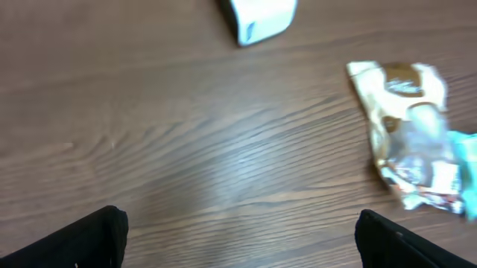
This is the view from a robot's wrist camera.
Input: How far ahead of the fingertips is the green packet, measured along the gripper's pointing direction? (in centimetres)
Output: 23.1 centimeters
Input: Do we move right or left to line up with the green packet?
Output: Right
